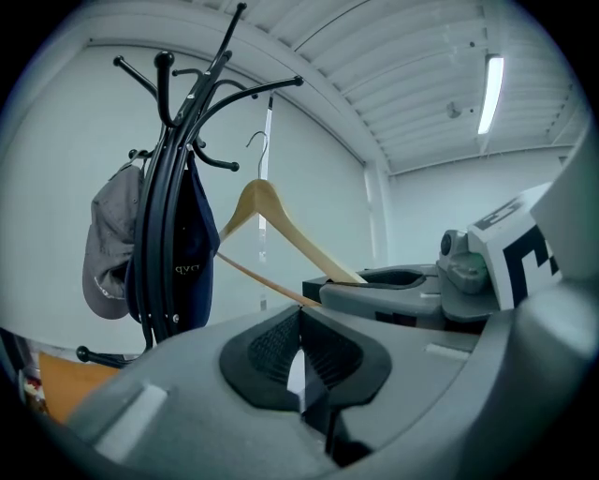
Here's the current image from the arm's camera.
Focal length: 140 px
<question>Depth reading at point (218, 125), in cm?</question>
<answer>59.8 centimetres</answer>
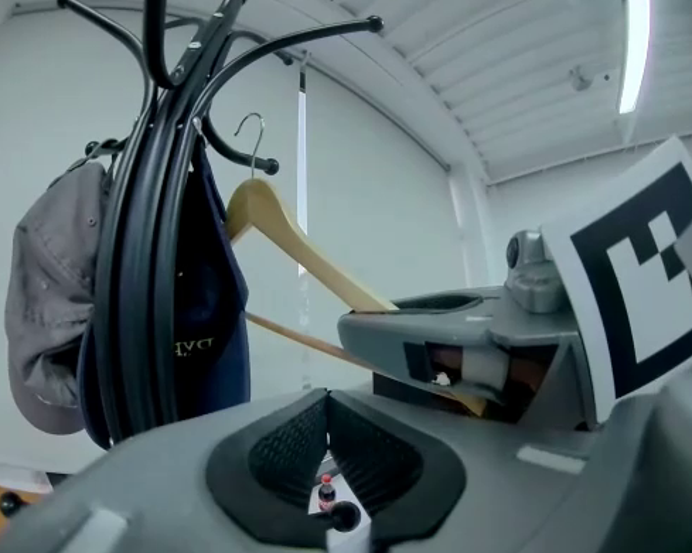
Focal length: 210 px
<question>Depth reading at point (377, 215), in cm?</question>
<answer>107.3 centimetres</answer>
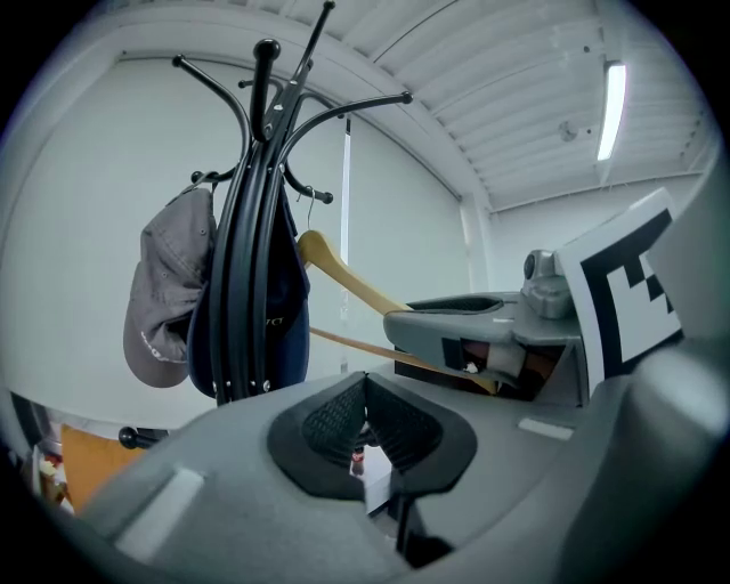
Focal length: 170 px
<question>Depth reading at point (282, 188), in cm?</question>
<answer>19.5 centimetres</answer>
